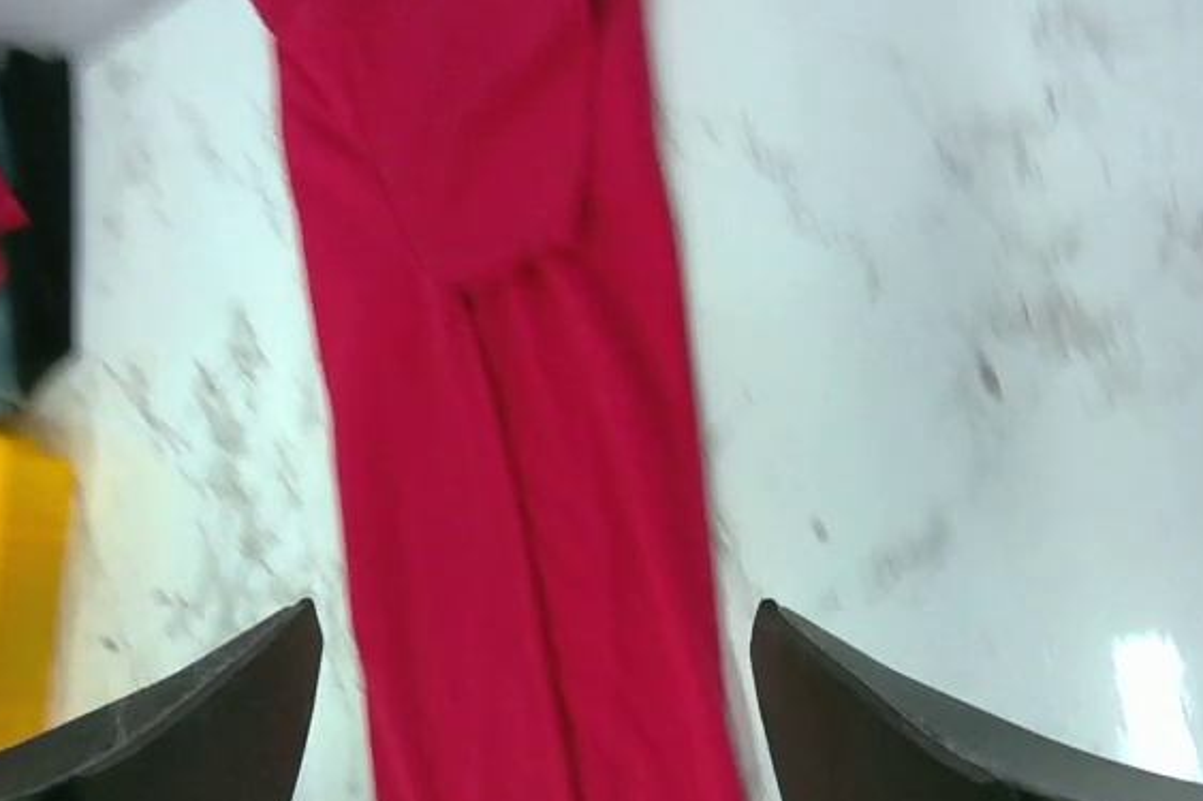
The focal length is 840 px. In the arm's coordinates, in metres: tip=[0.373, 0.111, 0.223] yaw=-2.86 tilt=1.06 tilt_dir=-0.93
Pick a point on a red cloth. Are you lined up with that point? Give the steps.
Red cloth: at (473, 146)
Where the gripper would land, going straight down: (814, 603)
Error right in the picture: about -0.148 m
Error up in the picture: about 0.219 m
Picture right, in the arm's axes = (cos(yaw), sin(yaw)) = (cos(-2.86), sin(-2.86)) = (-0.961, -0.278)
Picture up, in the arm's axes = (-sin(yaw), cos(yaw)) = (0.278, -0.961)
Move = error right * picture right + error up * picture up = -0.148 * (-0.961, -0.278) + 0.219 * (0.278, -0.961) = (0.203, -0.169) m
New position = tip + move = (0.373, 0.111) + (0.203, -0.169) = (0.576, -0.058) m
Distance to move = sqrt(0.203^2 + (-0.169)^2) = 0.264 m
Lined up (within 0.02 m)? 0.264 >= 0.02, so no
